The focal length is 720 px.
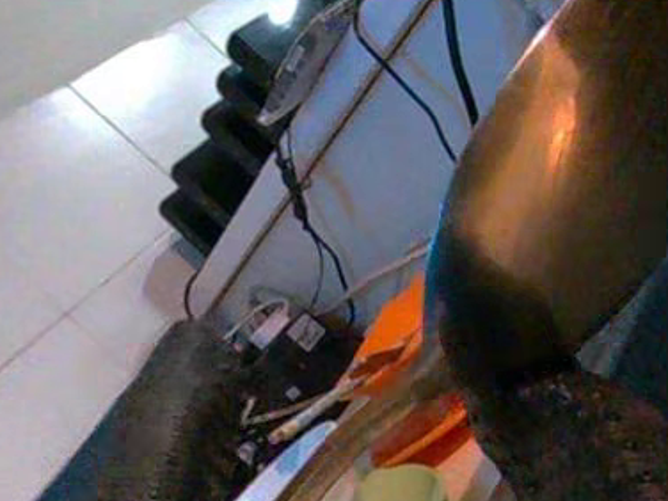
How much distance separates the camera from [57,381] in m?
0.870

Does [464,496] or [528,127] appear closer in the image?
[528,127]

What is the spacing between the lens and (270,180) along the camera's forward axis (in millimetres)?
724

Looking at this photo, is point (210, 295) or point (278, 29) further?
point (210, 295)

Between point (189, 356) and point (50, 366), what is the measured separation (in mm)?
870

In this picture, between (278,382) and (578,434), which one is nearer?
(578,434)

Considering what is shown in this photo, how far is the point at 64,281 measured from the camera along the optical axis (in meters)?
0.931

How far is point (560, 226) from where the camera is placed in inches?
3.98

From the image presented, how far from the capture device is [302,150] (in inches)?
26.71

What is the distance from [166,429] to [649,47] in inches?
3.25

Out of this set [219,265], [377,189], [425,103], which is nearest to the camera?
[425,103]

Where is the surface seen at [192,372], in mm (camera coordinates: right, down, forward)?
(-16, 14, 81)

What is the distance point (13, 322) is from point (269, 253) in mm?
343

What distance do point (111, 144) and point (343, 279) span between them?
18.67 inches

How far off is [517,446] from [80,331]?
35.30 inches

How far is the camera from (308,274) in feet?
2.671

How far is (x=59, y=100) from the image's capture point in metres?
1.060

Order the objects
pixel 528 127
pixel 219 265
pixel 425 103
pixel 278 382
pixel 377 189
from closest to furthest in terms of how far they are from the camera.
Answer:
pixel 528 127
pixel 425 103
pixel 377 189
pixel 278 382
pixel 219 265

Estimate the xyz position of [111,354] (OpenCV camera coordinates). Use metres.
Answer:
(-0.289, 0.135, 0.910)

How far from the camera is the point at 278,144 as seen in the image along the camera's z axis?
0.690m

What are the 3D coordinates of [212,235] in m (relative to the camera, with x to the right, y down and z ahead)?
(-0.160, -0.019, 0.936)

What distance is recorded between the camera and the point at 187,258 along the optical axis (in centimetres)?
102.0

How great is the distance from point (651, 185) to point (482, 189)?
23 millimetres
